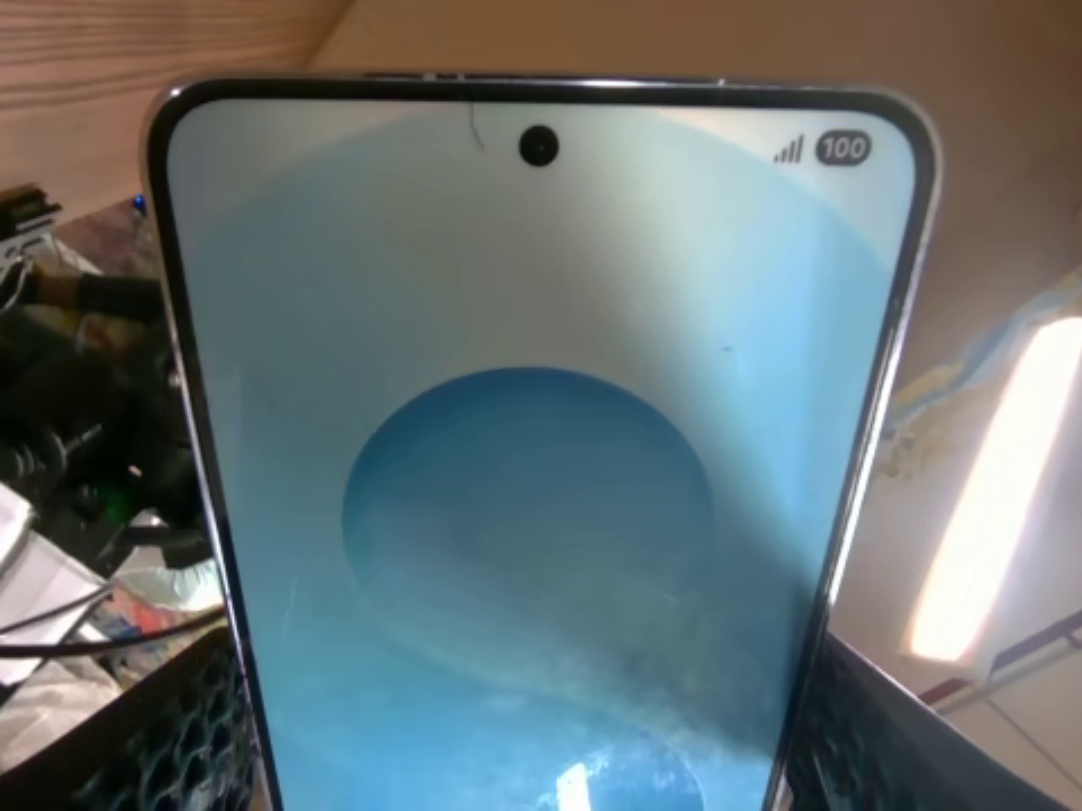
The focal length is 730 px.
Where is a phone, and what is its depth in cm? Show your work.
Position in the image: (537, 289)
Edge pixels: (197, 442), (873, 442)
Size in the image = 873 - 197 = 676 px
Physical size: about 6.9 cm
Depth = focal length * physical size / size in the image = 730 * 6.9 / 676 = 7.5 cm
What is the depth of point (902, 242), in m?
0.07
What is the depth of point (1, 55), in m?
0.38
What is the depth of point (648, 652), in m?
0.09
